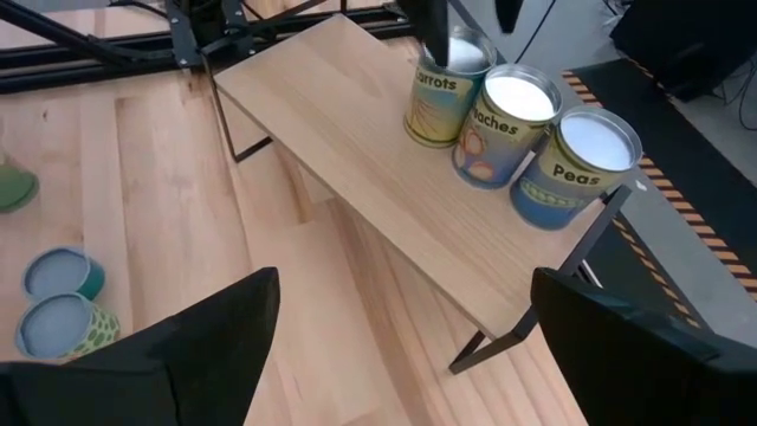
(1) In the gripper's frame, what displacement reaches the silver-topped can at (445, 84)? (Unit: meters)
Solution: The fingertips will meet the silver-topped can at (445, 84) after a gripper-frame move of 0.053 meters right, 0.047 meters up and 0.264 meters forward.
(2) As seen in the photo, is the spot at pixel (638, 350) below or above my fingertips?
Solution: The spot at pixel (638, 350) appears below the fingertips in the photo.
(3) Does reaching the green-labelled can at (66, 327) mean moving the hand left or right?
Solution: Left, judging by the image.
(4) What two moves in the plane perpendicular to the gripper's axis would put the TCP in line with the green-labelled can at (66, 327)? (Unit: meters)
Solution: Move the gripper 0.307 meters left and 0.172 meters down.
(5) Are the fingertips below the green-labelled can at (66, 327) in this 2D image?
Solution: No.
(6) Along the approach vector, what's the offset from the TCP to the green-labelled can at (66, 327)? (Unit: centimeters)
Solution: About 20.7 centimeters, forward only.
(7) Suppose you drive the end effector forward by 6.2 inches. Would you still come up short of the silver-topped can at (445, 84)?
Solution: Yes
